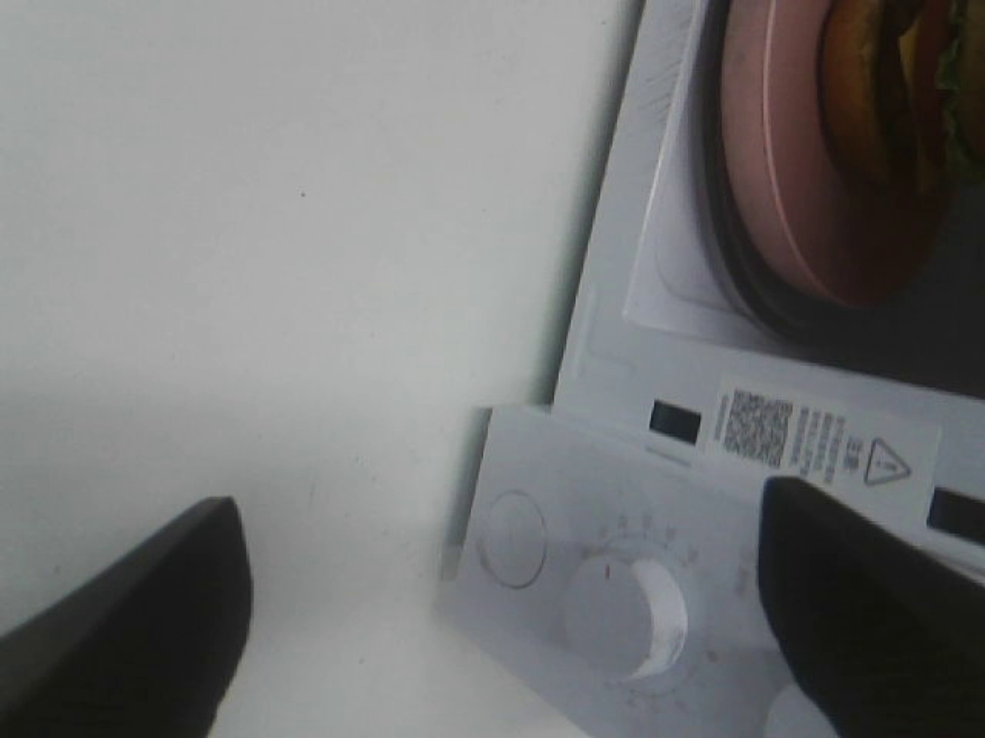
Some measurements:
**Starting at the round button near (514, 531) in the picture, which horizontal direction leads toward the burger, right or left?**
right

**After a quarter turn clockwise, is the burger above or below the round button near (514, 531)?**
below

